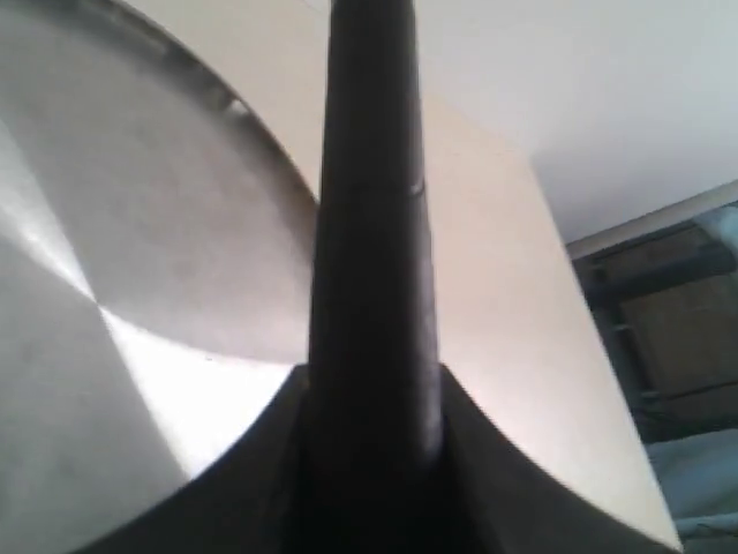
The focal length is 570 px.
(1) I need the actual distance from the spot at pixel [491, 313] to the spot at pixel [464, 203], not the on-screen one.
Solution: 11.1 cm
(2) Tell me whether the spot at pixel [204, 425] is closer to the camera than the spot at pixel [464, 203]. True or false?
Solution: true
(3) Depth estimate for the spot at pixel [679, 382], please.
Solution: 261.6 cm
